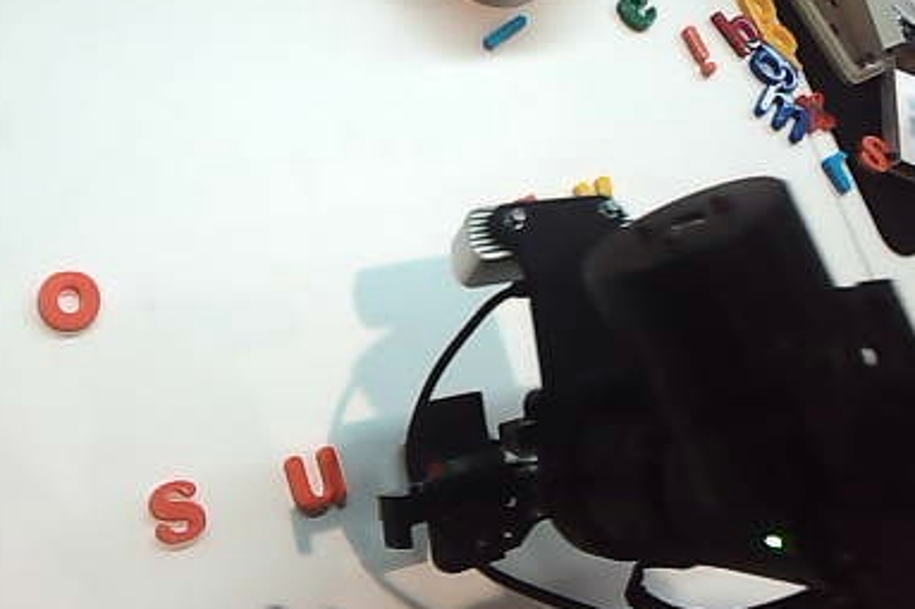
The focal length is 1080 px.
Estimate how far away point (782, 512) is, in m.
0.282
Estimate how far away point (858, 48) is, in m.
0.670
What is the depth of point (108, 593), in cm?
40.7
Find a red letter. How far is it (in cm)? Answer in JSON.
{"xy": [170, 502], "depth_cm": 42.6}
